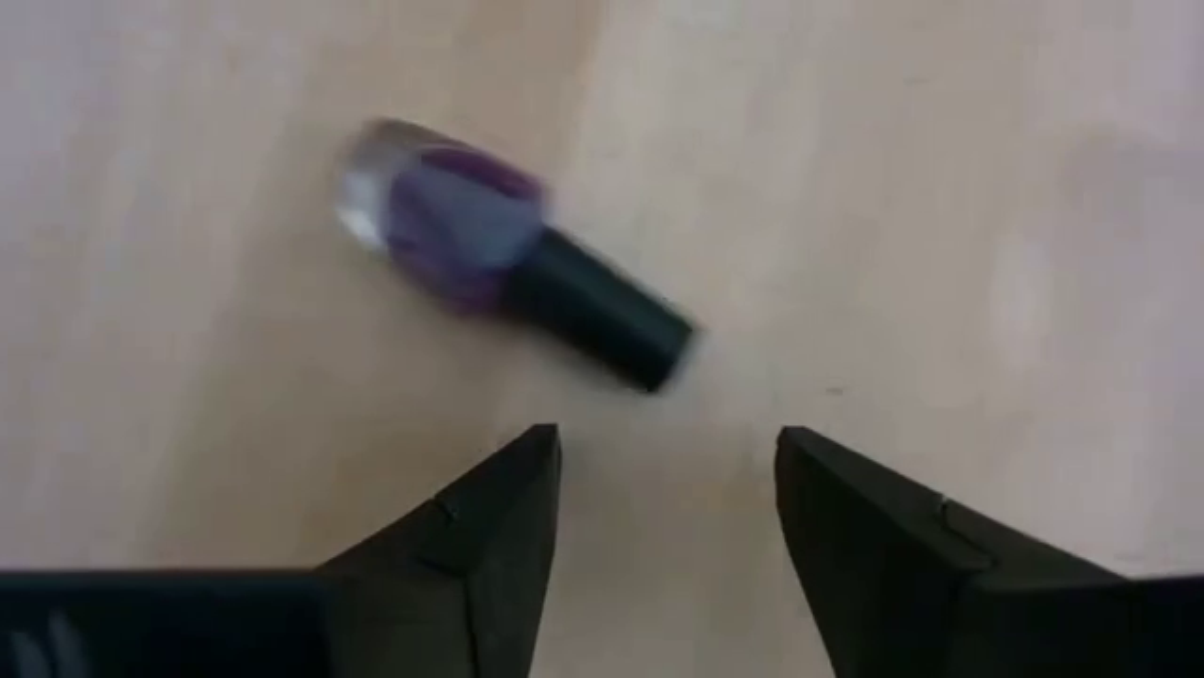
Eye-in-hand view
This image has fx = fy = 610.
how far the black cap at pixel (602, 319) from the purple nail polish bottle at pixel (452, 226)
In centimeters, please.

2.7 centimeters.

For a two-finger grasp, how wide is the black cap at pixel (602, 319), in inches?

0.5 inches.

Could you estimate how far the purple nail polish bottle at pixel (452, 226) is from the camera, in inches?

3.7 inches.

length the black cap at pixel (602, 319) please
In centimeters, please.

3.1 centimeters.

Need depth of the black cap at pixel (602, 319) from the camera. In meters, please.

0.098 meters.

